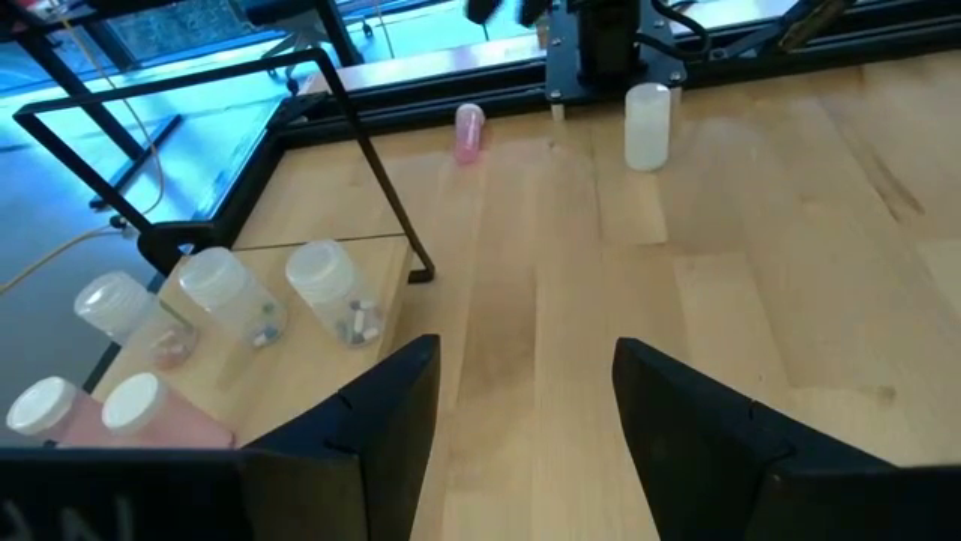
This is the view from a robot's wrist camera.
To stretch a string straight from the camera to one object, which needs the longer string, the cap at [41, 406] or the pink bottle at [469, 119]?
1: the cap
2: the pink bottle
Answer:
2: the pink bottle
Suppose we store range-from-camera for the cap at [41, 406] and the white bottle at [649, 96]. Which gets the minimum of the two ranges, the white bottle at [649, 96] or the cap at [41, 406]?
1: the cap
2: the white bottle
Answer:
1: the cap
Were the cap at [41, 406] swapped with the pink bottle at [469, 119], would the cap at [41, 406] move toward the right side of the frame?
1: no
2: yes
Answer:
2: yes
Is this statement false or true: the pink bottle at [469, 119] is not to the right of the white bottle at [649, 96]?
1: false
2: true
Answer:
2: true
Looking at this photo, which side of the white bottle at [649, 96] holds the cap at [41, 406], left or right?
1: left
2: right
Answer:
1: left
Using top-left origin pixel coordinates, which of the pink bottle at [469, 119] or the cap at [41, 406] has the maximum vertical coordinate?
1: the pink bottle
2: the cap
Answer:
2: the cap
